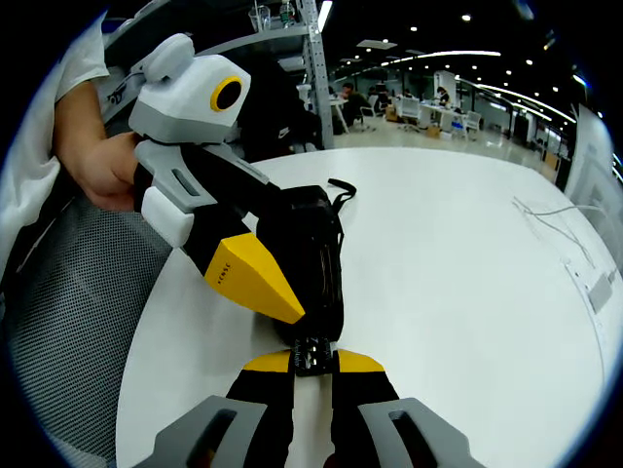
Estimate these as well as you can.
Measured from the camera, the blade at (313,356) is 10.7 centimeters away.
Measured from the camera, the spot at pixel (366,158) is 41.0 centimeters away.
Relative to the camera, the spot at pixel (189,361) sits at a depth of 12.9 centimeters.
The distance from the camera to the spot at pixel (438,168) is 34.8 centimeters.
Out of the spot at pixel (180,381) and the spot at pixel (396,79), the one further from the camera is the spot at pixel (396,79).
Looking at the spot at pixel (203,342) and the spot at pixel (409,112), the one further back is the spot at pixel (409,112).
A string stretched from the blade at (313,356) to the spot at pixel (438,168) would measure 41.9 centimeters.
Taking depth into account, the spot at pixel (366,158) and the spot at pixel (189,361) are 45.7 centimeters apart.
